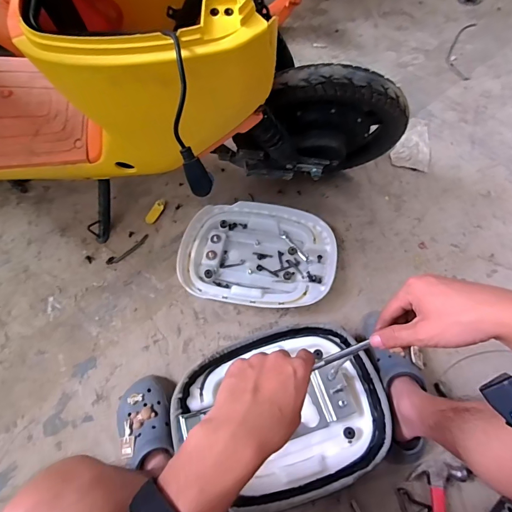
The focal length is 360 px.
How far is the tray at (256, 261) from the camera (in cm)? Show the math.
Edges: (179, 245), (337, 265)
Actual size ~ 37.9 cm
Size in the image = sqrt((337 - 179)**2 + (265 - 245)**2) = 159 px
Distance from the camera = focal length * actual size / size in the image = 360 * 37.9 / 159 = 85.8 cm
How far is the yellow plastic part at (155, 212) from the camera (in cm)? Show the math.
Edges: (164, 199), (147, 223)
Actual size ~ 7.7 cm
Size in the image = sqrt((164 - 147)**2 + (223 - 199)**2) = 29 px
Distance from the camera = focal length * actual size / size in the image = 360 * 7.7 / 29 = 95.6 cm
